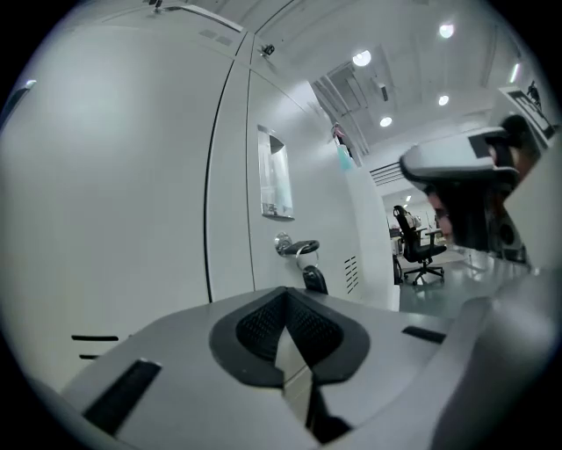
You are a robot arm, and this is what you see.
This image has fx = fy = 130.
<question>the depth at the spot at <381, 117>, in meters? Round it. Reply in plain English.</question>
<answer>Measured from the camera, the spot at <381, 117> is 3.52 meters away.</answer>
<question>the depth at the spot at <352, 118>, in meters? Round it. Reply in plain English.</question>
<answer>Measured from the camera, the spot at <352, 118> is 3.58 meters away.</answer>
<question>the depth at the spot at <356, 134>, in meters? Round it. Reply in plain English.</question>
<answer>Measured from the camera, the spot at <356, 134> is 4.38 meters away.</answer>
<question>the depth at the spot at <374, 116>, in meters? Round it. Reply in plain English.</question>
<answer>Measured from the camera, the spot at <374, 116> is 3.54 meters away.</answer>
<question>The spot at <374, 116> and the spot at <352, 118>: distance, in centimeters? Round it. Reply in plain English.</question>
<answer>From the spot at <374, 116> to the spot at <352, 118> it is 105 centimeters.</answer>
